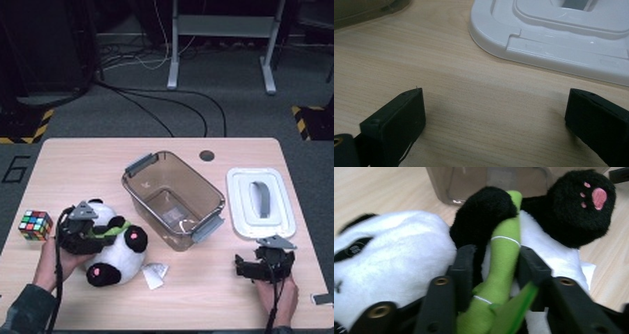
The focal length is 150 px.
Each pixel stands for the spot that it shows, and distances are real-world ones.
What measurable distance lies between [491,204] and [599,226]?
8.0cm

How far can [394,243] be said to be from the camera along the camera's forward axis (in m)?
0.103

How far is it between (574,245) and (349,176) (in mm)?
329

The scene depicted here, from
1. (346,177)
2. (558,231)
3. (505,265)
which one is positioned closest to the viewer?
(505,265)

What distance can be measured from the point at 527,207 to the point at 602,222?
0.188 ft

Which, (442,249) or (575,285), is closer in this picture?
(575,285)

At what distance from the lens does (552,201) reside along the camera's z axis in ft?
0.397

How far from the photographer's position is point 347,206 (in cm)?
21.6

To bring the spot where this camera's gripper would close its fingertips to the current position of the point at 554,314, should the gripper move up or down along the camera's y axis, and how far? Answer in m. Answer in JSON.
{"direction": "down", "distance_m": 0.020}

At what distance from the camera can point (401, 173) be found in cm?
25.0

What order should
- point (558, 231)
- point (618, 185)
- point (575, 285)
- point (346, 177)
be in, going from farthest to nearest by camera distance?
point (618, 185)
point (346, 177)
point (558, 231)
point (575, 285)

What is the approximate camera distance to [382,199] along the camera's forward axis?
22.5 centimetres

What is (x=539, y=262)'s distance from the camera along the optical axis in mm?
79

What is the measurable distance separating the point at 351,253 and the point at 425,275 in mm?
58

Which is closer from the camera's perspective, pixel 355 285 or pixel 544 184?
pixel 355 285

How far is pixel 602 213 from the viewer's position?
108 millimetres

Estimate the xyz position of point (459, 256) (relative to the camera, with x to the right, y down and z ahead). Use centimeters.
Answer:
(-1.3, 0.3, 9.0)

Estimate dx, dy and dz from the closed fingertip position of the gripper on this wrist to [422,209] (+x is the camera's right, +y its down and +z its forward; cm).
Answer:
(-9.7, -6.8, 10.9)

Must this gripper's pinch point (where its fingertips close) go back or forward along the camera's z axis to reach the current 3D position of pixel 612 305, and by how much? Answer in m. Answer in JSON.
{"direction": "forward", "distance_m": 0.071}

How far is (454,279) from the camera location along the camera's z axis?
74 millimetres

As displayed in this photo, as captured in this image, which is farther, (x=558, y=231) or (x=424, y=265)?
(x=558, y=231)

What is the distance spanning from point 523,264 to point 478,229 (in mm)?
36

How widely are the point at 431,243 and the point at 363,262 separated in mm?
43

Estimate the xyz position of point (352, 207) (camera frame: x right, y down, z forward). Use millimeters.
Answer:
(-185, -62, 215)

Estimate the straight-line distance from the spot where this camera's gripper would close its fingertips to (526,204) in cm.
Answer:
6.4

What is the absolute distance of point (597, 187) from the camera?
0.354ft

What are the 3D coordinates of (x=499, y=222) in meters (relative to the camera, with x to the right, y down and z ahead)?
(0.011, -0.018, 0.098)
